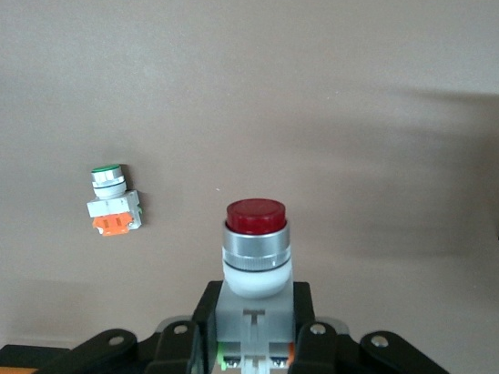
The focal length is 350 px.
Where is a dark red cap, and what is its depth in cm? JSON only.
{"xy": [251, 216], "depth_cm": 13.2}
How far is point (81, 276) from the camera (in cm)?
36.5
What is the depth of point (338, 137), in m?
0.347
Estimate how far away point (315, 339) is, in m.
0.112
